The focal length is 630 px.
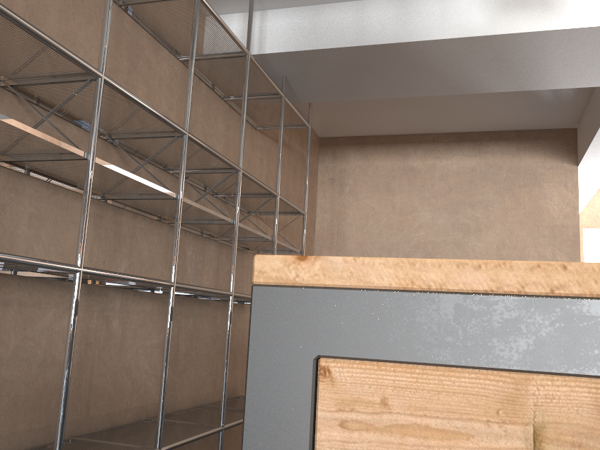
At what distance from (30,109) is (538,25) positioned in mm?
2208

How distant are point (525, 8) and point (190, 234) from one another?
1.94 meters

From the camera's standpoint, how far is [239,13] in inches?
131

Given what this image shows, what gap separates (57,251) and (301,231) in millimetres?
3123

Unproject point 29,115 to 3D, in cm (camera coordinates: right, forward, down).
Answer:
(-90, 206, -36)

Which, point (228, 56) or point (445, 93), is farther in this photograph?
point (445, 93)

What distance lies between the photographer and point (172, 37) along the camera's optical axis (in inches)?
113

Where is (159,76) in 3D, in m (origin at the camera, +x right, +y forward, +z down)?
(-0.66, 2.89, -0.69)

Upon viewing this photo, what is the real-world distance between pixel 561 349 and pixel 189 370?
2966mm

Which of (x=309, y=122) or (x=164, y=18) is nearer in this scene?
(x=164, y=18)

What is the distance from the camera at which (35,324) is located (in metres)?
2.10

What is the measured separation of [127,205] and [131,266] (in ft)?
0.88

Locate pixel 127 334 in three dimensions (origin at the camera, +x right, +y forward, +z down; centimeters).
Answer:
(-73, 266, 47)

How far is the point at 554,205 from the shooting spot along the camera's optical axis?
5.11 meters

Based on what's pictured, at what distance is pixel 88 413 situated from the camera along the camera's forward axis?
2399 millimetres

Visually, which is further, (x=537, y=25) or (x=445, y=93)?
(x=445, y=93)

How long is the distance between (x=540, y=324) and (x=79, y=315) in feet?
7.07

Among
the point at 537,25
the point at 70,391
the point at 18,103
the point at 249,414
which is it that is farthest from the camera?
the point at 537,25

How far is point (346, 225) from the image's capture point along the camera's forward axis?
556 centimetres

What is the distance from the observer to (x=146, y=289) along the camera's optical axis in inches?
109

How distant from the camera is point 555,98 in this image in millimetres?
4553

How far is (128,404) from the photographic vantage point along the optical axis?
105 inches

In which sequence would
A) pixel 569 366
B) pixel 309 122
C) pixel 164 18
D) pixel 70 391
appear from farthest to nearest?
pixel 309 122, pixel 164 18, pixel 70 391, pixel 569 366
